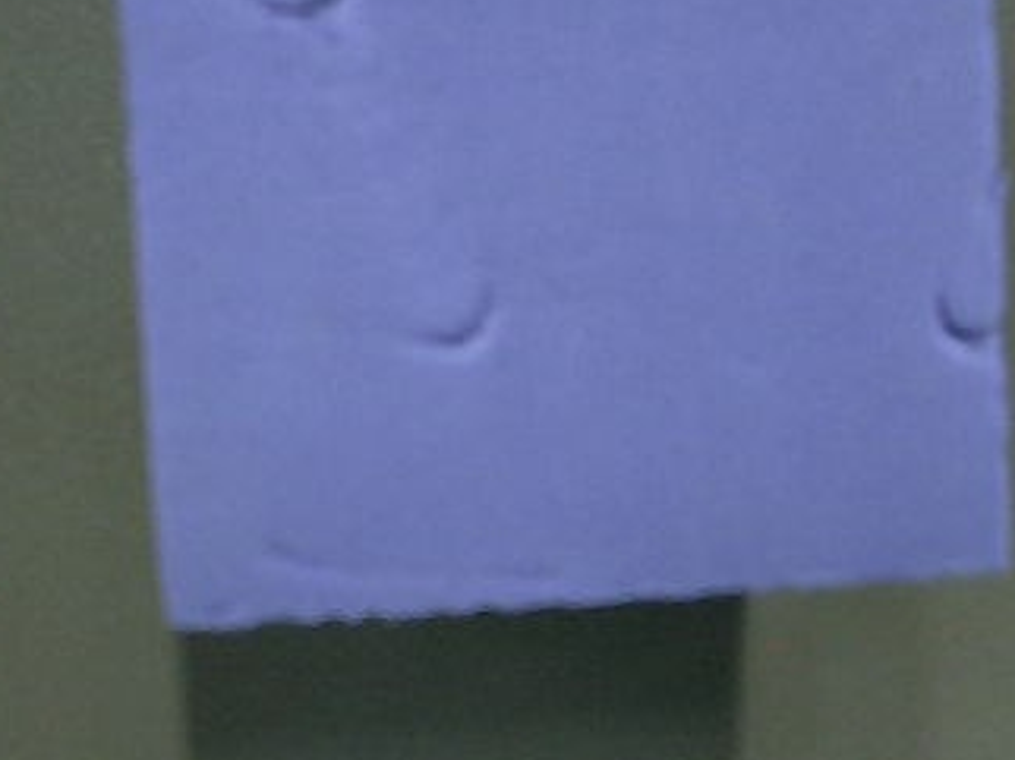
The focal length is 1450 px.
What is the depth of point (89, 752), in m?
0.163
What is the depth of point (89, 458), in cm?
16.0
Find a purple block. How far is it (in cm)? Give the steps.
Pixel: (562, 52)
Opposite edges: (137, 184), (997, 159)
Apparent size = sqrt((997 - 137)^2 + (184 - 159)^2) = 860 px
True size ≈ 6.0 cm
Distance from the camera = focal length * true size / apparent size = 1450 * 6.0 / 860 = 10.1 cm
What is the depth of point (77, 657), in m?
0.162
